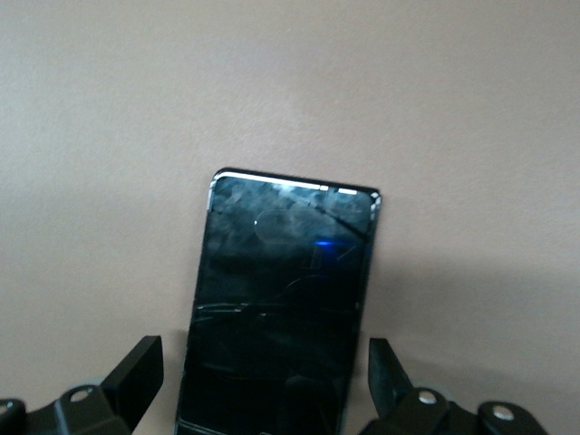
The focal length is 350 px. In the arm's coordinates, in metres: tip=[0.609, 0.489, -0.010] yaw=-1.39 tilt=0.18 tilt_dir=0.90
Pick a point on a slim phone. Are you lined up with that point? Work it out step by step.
Slim phone: pixel (282, 300)
Going straight down, the gripper lands at: (269, 346)
Error right in the picture ≈ 0.008 m
Error up in the picture ≈ 0.024 m
Picture right, in the arm's axes = (cos(yaw), sin(yaw)) = (cos(-1.39), sin(-1.39)) = (0.180, -0.984)
Picture up, in the arm's axes = (-sin(yaw), cos(yaw)) = (0.984, 0.180)
Move = error right · picture right + error up · picture up = 0.008 · (0.180, -0.984) + 0.024 · (0.984, 0.180) = (0.025, -0.004) m
Goal = tip + move = (0.609, 0.489) + (0.025, -0.004) = (0.634, 0.485) m
Distance to move = √(0.025² + (-0.004)²) = 0.025 m
Lined up (within 0.02 m)? 0.025 ≥ 0.02, so no
